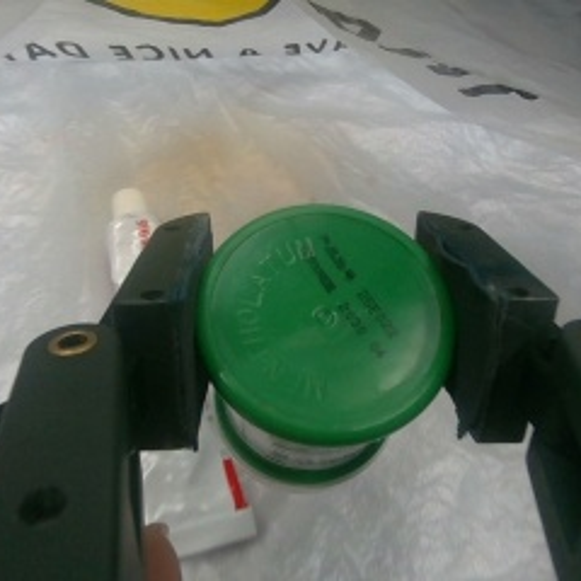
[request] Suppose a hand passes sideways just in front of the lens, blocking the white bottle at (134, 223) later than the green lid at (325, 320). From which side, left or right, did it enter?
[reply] Right.
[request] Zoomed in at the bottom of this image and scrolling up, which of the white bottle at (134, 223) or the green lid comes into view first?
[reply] The green lid.
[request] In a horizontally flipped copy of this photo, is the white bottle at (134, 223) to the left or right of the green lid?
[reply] Right.
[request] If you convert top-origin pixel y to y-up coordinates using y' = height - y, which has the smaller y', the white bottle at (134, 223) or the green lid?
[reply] The green lid.
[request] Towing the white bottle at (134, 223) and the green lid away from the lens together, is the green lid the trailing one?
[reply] Yes.
